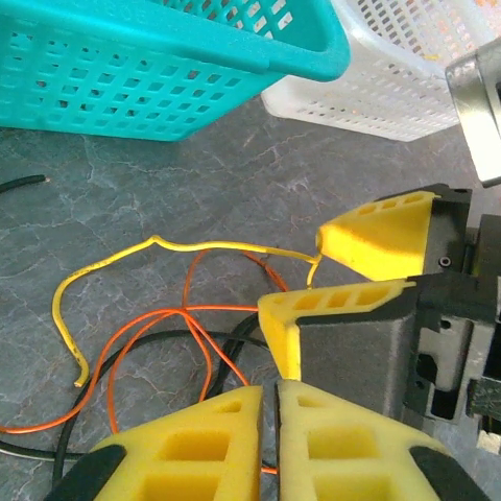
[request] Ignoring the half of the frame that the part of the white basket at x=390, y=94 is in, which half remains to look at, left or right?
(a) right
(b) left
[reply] (b)
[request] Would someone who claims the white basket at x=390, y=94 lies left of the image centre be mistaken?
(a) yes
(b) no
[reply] (a)
